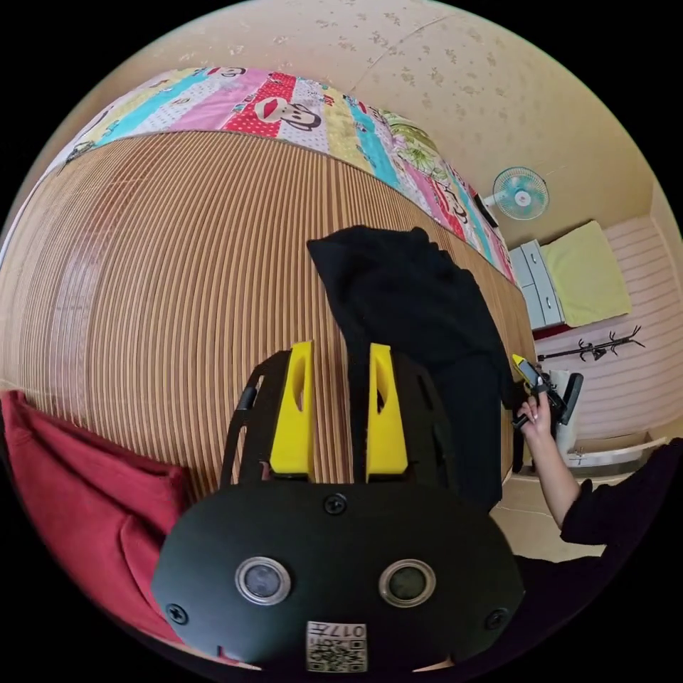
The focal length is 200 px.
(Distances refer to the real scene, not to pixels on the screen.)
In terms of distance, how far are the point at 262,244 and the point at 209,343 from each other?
0.407 feet

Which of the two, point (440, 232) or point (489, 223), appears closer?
point (440, 232)

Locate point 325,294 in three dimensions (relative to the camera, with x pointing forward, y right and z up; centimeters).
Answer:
(23.5, -2.2, 6.5)

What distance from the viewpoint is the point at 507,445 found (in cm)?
53.1

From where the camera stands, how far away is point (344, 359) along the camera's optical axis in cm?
23.2

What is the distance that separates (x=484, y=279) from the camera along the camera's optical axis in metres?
0.586

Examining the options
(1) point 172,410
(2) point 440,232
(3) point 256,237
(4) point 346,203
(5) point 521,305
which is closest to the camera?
(1) point 172,410

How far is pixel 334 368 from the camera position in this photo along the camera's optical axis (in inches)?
8.75

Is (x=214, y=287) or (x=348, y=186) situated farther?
(x=348, y=186)

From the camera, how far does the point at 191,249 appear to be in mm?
157

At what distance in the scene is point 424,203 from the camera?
0.473 metres

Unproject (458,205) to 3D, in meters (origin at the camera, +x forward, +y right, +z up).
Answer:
(0.652, 0.501, 0.626)

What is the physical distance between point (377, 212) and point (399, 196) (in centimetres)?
14.4

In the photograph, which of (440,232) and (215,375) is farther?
(440,232)

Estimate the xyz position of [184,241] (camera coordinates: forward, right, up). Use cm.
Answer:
(15.3, -16.8, 11.4)

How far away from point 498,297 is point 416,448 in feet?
2.789

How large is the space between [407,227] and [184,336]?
0.433m

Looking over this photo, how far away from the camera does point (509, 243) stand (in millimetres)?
1511

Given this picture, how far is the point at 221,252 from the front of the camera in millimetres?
174

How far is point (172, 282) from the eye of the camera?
14.6 cm

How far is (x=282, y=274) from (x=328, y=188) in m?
0.200

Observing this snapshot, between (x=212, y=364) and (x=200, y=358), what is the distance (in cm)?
1.3

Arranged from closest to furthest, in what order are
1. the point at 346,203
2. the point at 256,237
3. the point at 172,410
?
the point at 172,410, the point at 256,237, the point at 346,203
